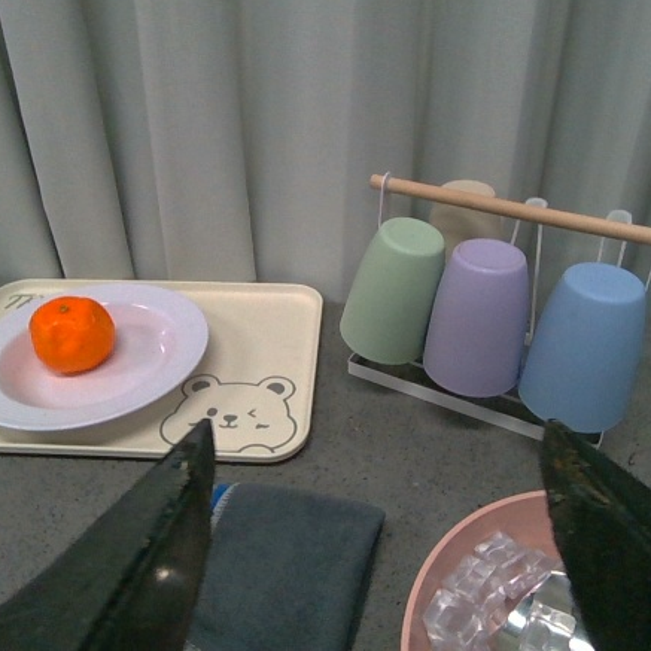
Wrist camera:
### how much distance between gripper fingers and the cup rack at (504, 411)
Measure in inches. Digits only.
17.3

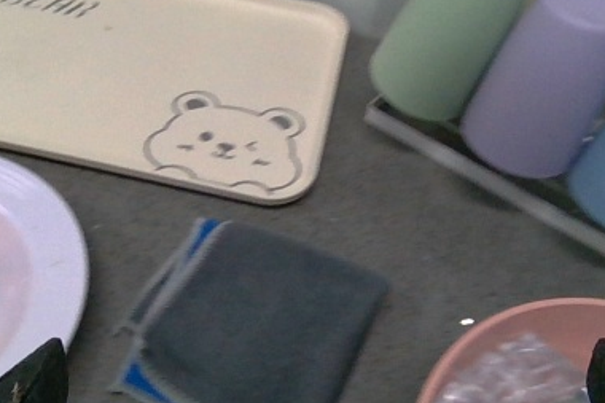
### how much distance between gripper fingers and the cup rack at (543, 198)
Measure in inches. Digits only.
16.4

